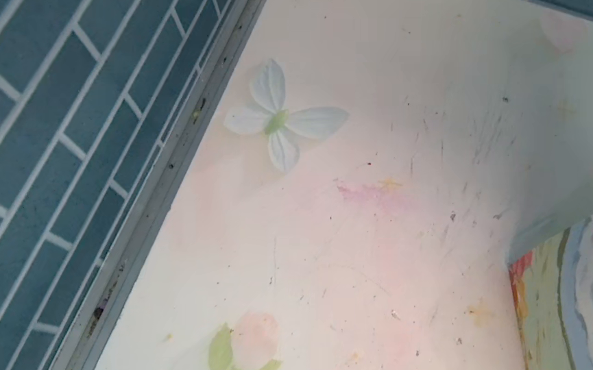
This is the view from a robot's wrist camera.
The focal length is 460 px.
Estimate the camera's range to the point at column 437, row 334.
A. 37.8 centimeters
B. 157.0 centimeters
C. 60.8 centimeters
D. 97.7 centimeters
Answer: A. 37.8 centimeters
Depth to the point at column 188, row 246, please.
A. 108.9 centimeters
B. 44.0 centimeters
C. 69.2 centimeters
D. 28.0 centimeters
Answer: B. 44.0 centimeters
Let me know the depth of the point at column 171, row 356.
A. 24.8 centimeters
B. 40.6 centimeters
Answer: B. 40.6 centimeters
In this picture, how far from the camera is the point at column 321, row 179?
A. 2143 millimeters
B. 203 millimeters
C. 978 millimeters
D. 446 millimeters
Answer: D. 446 millimeters
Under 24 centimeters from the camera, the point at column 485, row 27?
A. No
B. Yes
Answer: A. No
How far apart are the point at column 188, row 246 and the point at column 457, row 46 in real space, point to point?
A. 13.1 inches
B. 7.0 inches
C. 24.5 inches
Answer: A. 13.1 inches
